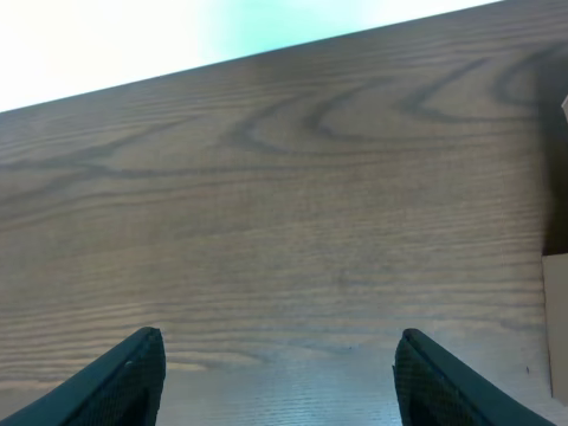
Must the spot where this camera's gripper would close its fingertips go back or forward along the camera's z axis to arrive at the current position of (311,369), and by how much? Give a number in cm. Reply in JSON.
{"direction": "forward", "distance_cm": 29.8}

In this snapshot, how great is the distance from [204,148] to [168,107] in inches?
2.91

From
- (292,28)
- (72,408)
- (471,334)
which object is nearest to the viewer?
(72,408)

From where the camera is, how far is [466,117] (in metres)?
0.417

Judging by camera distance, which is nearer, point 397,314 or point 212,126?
point 397,314

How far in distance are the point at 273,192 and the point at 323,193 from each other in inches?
2.18

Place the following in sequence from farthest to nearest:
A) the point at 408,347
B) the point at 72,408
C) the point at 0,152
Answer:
the point at 0,152 → the point at 408,347 → the point at 72,408

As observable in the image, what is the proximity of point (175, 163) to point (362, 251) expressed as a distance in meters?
0.239

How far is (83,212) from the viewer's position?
46.1 cm

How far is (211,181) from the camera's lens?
0.445 metres

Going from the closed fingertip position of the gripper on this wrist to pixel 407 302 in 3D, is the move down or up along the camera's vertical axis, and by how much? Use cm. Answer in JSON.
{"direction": "down", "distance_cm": 5.7}

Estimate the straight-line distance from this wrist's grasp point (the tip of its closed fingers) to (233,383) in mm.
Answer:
343

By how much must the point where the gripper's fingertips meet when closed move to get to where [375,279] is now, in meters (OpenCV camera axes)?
(0.098, 0.035, 0.306)

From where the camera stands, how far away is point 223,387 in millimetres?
403

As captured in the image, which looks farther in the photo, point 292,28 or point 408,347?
point 292,28

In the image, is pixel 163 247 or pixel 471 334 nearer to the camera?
pixel 471 334

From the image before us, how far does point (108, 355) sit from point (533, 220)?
16.75 inches

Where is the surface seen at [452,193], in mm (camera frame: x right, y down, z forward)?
(176, -21, 405)

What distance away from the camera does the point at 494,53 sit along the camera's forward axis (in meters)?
0.425

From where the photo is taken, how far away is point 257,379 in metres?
0.399

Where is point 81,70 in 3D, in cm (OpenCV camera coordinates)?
(-24.0, -16.8, 44.5)

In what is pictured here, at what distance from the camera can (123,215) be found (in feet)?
1.487

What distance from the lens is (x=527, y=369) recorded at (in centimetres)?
36.7

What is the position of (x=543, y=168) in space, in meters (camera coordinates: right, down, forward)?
(0.266, -0.046, 0.397)

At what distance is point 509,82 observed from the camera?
418 millimetres

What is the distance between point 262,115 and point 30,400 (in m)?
0.423

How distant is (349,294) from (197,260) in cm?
17.1
